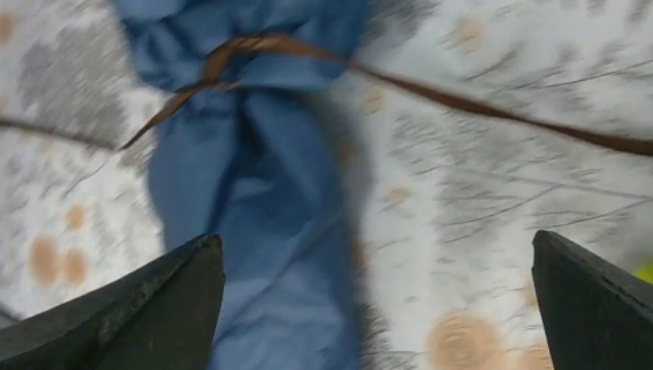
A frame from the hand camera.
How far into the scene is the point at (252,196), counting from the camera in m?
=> The camera is separated from the point at (252,196) by 0.297m.
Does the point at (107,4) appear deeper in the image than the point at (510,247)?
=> yep
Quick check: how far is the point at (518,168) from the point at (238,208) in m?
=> The segment joining the point at (518,168) and the point at (238,208) has a length of 0.140m.
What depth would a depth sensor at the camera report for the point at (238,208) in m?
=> In camera coordinates, the point at (238,208) has a depth of 0.297m.
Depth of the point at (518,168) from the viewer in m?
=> The point at (518,168) sits 0.275m from the camera.
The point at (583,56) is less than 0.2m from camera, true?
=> nope
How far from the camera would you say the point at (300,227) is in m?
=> Measured from the camera, the point at (300,227) is 0.281m away.
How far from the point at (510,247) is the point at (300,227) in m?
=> A straight line from the point at (300,227) to the point at (510,247) would be 0.102m long.
